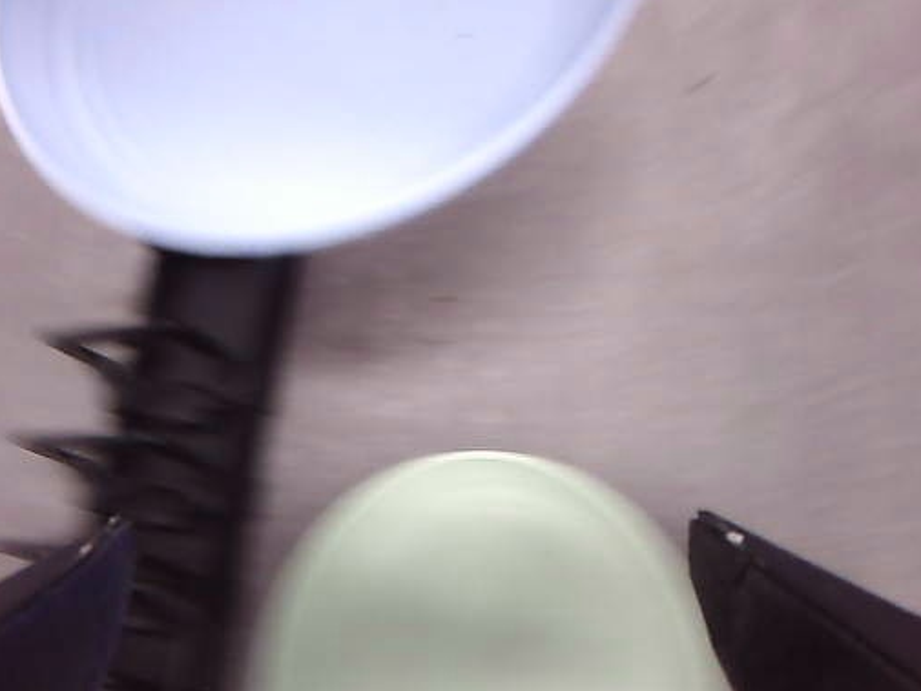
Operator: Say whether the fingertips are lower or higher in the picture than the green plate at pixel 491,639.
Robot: The fingertips are higher in the picture.
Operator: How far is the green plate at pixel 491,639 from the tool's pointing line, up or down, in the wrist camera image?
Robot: Roughly 15.7 centimetres down.
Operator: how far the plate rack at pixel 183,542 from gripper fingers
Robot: 33.9 centimetres, roughly.
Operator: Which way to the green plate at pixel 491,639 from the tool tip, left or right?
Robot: Confirmed: right.
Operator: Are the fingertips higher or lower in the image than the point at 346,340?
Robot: The fingertips are lower in the image.
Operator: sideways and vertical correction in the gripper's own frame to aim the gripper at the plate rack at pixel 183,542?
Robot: Move the gripper 12.3 centimetres left and 16.6 centimetres down.
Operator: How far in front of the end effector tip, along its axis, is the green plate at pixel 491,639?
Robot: That'd be 17.8 centimetres.
